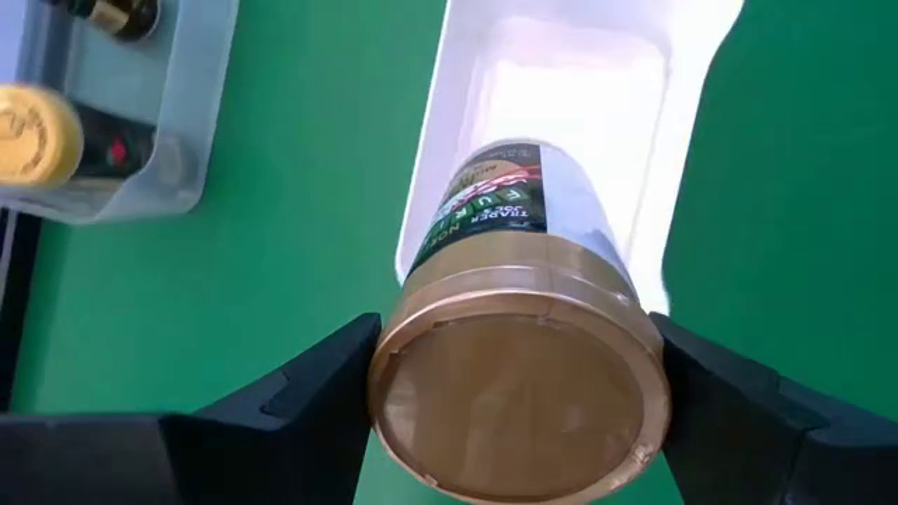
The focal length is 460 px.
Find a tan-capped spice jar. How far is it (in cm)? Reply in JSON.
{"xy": [519, 397], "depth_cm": 7.9}
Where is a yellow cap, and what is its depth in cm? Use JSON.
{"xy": [42, 139], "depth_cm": 21.5}
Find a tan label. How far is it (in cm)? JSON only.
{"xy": [114, 23], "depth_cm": 29.7}
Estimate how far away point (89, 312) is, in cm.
34.1
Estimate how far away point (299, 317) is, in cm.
32.3
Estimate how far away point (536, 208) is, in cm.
10.1
